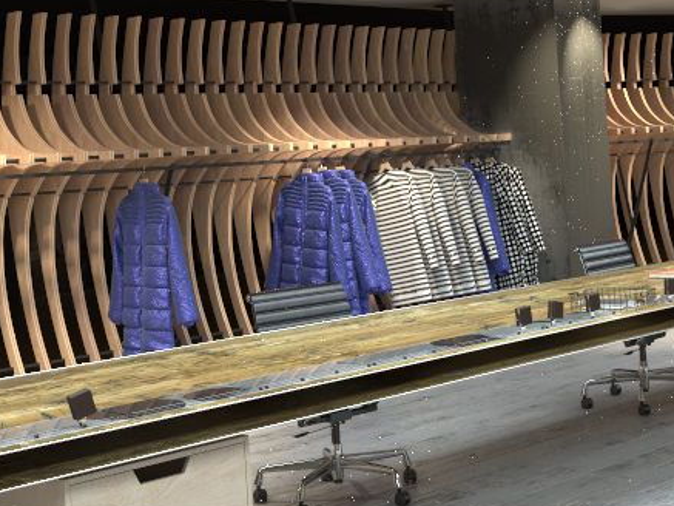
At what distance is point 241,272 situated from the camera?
19111mm

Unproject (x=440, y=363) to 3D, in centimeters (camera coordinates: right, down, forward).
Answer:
(35, 37, 470)

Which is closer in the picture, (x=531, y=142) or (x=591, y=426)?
(x=591, y=426)

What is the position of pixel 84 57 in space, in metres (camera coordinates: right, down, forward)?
(-1.73, -1.35, 9.61)

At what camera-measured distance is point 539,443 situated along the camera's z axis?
6467 millimetres

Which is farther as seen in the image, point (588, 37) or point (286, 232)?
point (588, 37)

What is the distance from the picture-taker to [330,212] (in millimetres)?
9855

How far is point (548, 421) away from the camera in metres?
6.96

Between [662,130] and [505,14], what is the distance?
7.31 feet

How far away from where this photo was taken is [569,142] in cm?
1105

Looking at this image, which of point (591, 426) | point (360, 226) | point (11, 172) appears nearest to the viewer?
point (591, 426)

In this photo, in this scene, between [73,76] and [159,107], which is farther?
[73,76]

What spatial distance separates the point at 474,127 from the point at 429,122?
431mm

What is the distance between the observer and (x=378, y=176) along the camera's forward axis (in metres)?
10.6

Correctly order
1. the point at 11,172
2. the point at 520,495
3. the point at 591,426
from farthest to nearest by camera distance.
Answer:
1. the point at 11,172
2. the point at 591,426
3. the point at 520,495

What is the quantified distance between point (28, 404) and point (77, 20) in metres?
9.72

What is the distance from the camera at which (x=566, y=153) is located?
434 inches

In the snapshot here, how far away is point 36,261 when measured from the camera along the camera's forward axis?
56.0 ft

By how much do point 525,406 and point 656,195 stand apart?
262 inches

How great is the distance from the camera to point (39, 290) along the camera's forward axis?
17.1 meters

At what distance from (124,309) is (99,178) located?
0.96 metres

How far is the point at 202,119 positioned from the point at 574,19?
3.21 metres

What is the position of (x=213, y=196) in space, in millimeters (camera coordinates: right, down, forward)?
(-896, -420, 10225)
